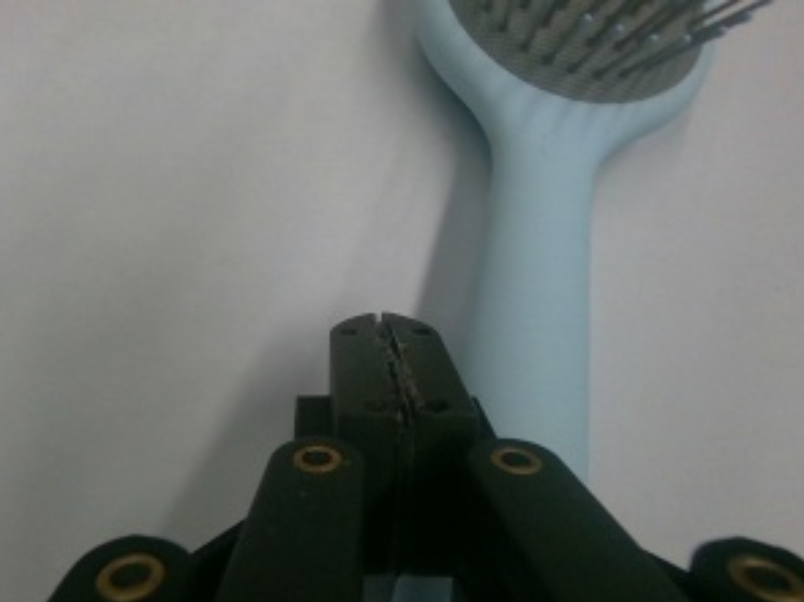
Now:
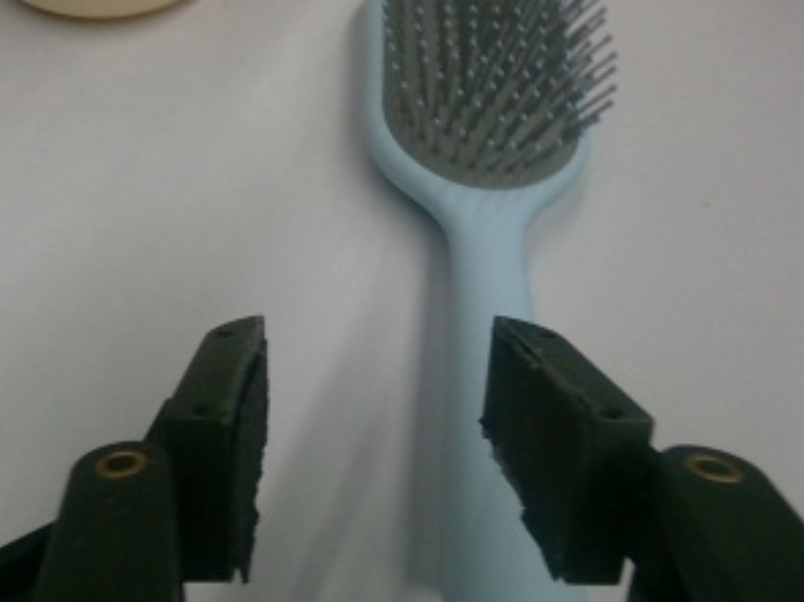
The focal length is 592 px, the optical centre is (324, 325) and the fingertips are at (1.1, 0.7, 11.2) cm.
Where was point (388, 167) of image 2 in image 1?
[435, 46]
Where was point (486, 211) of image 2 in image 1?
[560, 128]
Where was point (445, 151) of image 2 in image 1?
[516, 32]
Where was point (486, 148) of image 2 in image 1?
[574, 35]
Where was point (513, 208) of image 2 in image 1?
[596, 130]
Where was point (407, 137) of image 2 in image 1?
[469, 6]
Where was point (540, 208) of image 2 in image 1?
[633, 136]
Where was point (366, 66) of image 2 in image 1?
out of view
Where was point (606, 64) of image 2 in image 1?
out of view
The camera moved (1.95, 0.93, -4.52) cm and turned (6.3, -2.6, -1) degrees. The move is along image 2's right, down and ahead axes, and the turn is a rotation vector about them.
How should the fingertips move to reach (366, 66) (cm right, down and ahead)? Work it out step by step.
Match in image 1: out of view, so can't triangulate
Depth by eye ≈ 19.9 cm
Right of the camera = (x - centre x) * depth / focal length = (366 - 324) * 19.9 / 592 = 1.4 cm
Down from the camera = (y - centre y) * depth / focal length = (66 - 325) * 19.9 / 592 = -8.7 cm
Offset = (right, down, depth) - fingertips = (1.4, -8.7, 19.9) - (1.1, 0.7, 11.2) = (0.3, -9.4, 8.7) cm
If I closed now, would that point be between the fingertips? no
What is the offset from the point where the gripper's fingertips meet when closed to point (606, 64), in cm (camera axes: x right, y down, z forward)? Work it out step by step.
Match in image 1: out of view, so can't triangulate
Depth by eye ≈ 22.3 cm
Right of the camera ≈ 10.7 cm
Down from the camera ≈ -10.0 cm
Offset = (right, down, depth) - fingertips = (10.7, -10.0, 22.3) - (1.1, 0.7, 11.2) = (9.6, -10.7, 11.1) cm
If I closed now, would that point be between the fingertips? no
